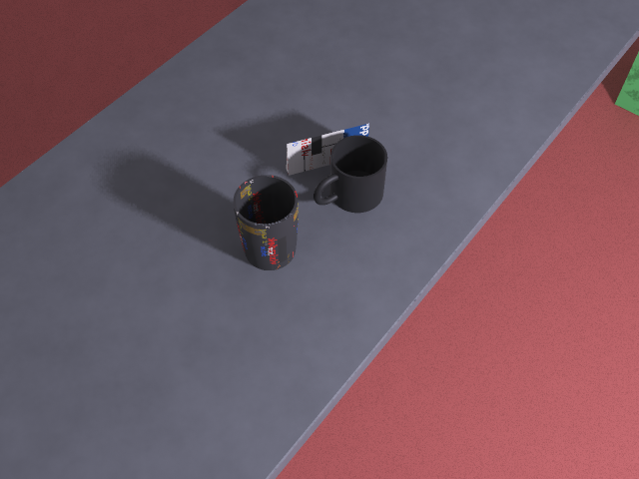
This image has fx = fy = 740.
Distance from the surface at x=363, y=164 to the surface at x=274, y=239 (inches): 8.4
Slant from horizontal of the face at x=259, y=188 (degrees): 89
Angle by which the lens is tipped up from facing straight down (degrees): 35
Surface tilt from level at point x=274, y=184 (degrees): 89
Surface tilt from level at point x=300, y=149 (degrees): 90
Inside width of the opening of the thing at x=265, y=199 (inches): 2.9
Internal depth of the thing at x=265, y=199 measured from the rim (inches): 4.1
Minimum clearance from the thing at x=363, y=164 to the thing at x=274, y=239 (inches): 1.6
